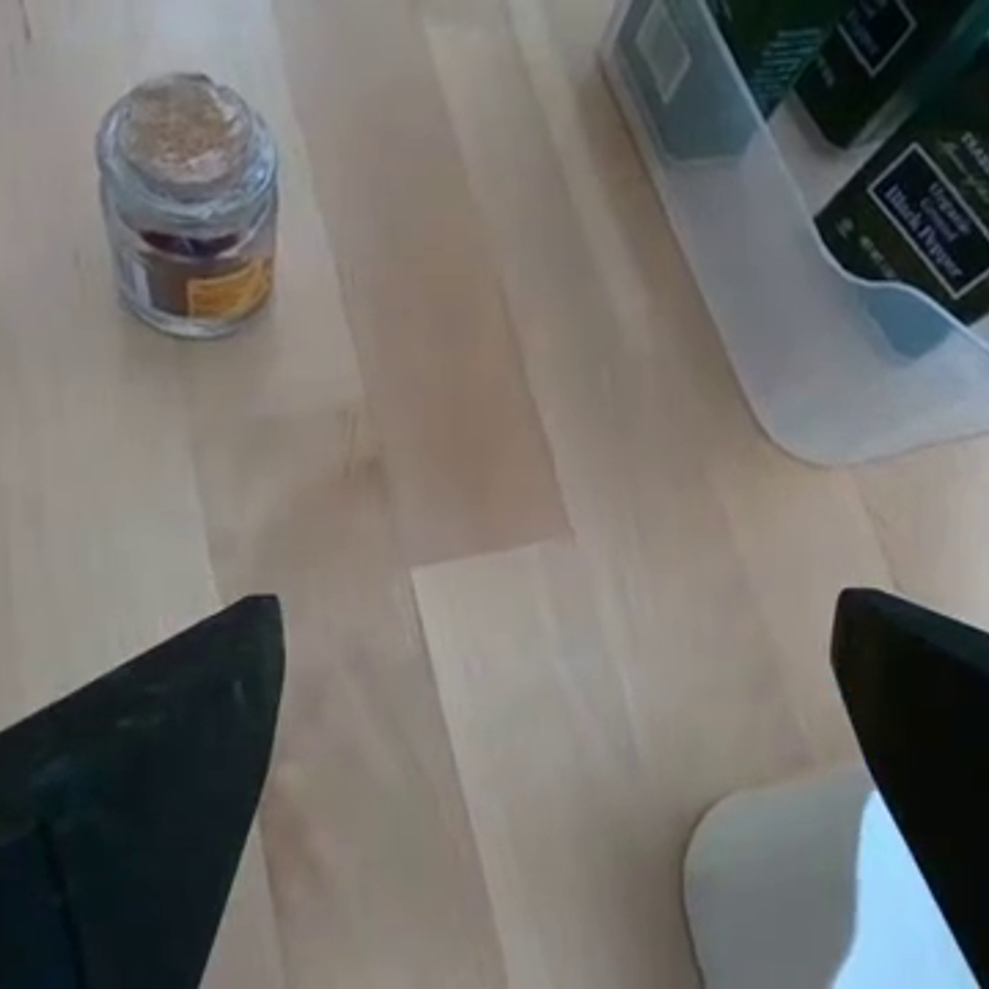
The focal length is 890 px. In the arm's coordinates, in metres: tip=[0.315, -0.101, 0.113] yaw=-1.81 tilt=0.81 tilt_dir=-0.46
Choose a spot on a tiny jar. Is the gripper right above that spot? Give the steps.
Tiny jar: at (182, 141)
Where the gripper would land: (400, 769)
Gap right in the image ~ -0.061 m
Gap up in the image ~ 0.120 m
Image right, in the arm's axes = (cos(yaw), sin(yaw)) = (cos(-1.81), sin(-1.81)) = (-0.237, -0.972)
Image up, in the arm's axes = (-sin(yaw), cos(yaw)) = (0.972, -0.237)
Move = gap right * image right + gap up * image up = -0.061 * (-0.237, -0.972) + 0.120 * (0.972, -0.237) = (0.131, 0.031) m
Target = tip + move = (0.315, -0.101) + (0.131, 0.031) = (0.446, -0.070) m
Length of the move = sqrt(0.131**2 + 0.031**2) = 0.135 m
Lined up (within 0.02 m)? 0.135 >= 0.02, so no
